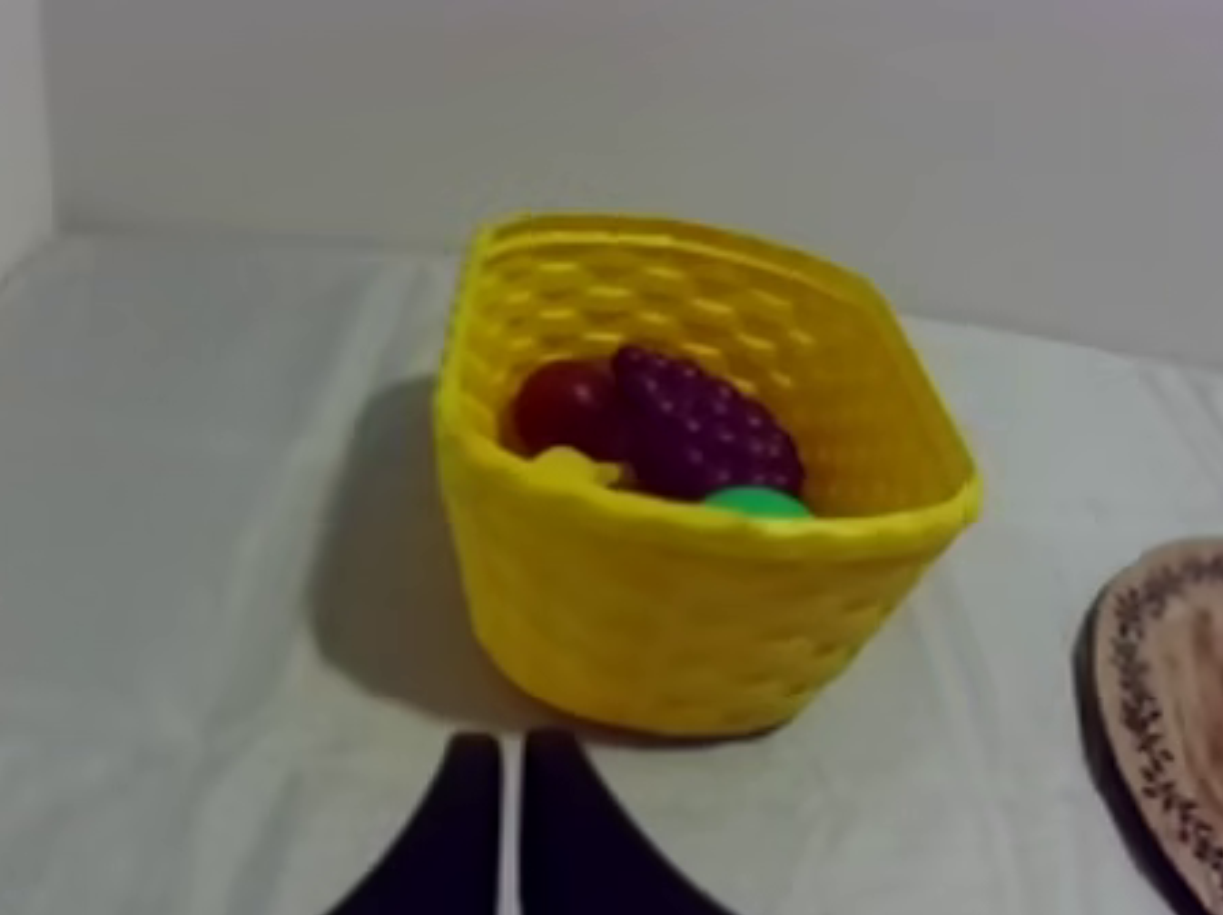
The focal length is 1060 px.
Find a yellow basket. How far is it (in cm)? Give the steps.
Pixel: (668, 616)
Opposite edges: (437, 424), (949, 542)
Apparent size = √((949 − 437)² + (542 − 424)²) = 525 px
True size ≈ 16.2 cm
Depth = focal length × true size ÷ apparent size = 1060 × 16.2 ÷ 525 = 32.7 cm
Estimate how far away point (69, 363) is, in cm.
58.1
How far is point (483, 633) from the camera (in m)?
0.375
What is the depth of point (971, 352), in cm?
63.7
